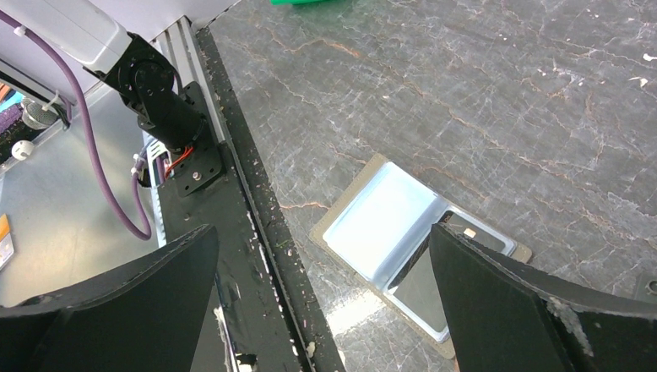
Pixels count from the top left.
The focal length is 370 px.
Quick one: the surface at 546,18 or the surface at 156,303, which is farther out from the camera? The surface at 546,18 is deeper.
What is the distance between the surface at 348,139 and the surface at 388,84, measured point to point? Straight line: 7.8 centimeters.
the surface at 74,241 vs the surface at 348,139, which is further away The surface at 74,241 is the more distant one.
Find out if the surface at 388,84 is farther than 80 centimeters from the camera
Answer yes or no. no
